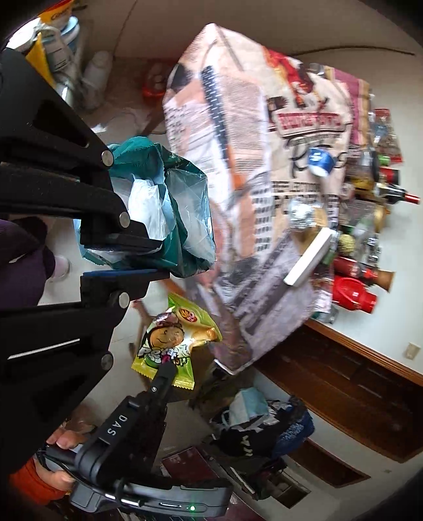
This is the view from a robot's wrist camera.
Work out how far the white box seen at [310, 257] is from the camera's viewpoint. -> The depth is 410 mm.
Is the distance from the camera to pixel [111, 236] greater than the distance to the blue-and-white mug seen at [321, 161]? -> no
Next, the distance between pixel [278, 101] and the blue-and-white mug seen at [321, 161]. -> Approximately 159 mm.
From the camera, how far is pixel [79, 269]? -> 807 mm or so.
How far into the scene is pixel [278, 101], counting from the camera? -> Roughly 298 mm.
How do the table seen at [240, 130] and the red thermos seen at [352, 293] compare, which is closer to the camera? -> Should be the table.
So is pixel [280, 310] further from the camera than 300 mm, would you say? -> yes
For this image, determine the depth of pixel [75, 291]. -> I'd say 816 mm.
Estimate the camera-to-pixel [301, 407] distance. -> The depth is 1199 mm.
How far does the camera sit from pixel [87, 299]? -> Close to 63 mm.
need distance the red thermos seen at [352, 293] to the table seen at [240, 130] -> I'd say 582 mm.
